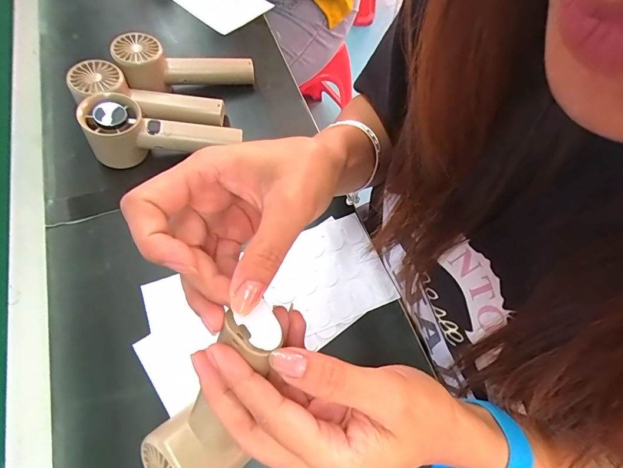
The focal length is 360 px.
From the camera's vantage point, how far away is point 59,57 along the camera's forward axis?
487 mm

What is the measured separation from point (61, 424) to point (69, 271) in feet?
0.427

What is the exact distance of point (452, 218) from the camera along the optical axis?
241 millimetres

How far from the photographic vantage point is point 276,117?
1.678 feet

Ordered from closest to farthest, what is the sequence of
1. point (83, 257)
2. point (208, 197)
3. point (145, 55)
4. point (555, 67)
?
point (555, 67) < point (208, 197) < point (83, 257) < point (145, 55)

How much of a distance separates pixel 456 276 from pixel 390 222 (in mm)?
60

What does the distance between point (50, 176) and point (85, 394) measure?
0.233 meters

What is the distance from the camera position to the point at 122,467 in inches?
11.12

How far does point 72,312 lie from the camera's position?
0.322m

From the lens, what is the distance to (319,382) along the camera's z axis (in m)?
0.168

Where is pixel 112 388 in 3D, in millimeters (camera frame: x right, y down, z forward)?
(-167, 130, 306)

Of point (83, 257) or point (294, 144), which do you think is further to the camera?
point (83, 257)

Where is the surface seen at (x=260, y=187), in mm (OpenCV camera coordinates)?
(-26, -24, 183)

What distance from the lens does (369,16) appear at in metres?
1.557

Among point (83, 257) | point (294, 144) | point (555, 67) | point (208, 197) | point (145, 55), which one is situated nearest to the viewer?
point (555, 67)

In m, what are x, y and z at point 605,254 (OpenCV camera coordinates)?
(0.142, 0.010, 0.175)

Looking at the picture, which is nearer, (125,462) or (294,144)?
(294,144)

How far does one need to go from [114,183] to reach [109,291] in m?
0.127

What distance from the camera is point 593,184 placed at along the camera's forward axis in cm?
17.0

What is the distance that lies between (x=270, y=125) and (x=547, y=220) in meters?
0.399

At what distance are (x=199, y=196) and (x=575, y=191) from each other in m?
0.184

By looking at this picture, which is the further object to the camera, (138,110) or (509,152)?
(138,110)

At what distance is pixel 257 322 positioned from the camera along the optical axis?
0.592 feet
